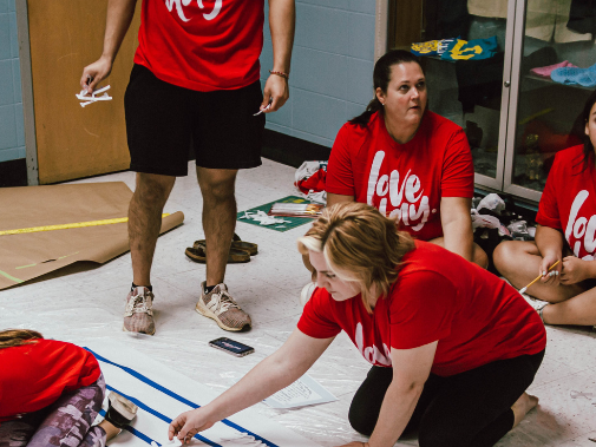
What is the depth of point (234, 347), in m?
3.408
